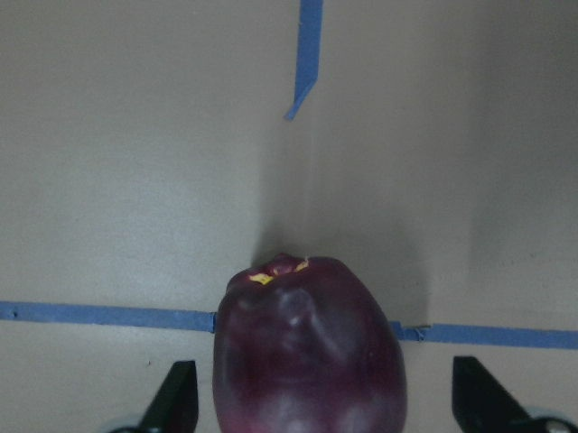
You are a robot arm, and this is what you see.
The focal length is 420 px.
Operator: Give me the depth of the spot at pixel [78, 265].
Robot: Close to 19.8 cm.
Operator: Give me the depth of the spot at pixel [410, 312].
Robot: Close to 20.2 cm.
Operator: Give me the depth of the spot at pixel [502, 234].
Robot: Close to 19.6 cm.
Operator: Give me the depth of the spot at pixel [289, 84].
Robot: Close to 18.5 cm.
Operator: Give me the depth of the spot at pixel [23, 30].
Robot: Close to 18.2 cm.
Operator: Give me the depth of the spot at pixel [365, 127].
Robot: Close to 18.8 cm.
